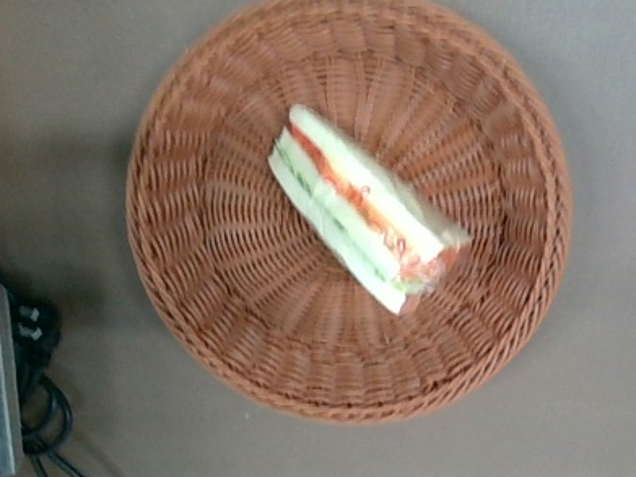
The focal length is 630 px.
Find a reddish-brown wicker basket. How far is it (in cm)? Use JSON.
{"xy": [246, 285], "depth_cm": 47.7}
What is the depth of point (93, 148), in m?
0.457
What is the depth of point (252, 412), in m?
0.537
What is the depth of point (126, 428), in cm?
54.8
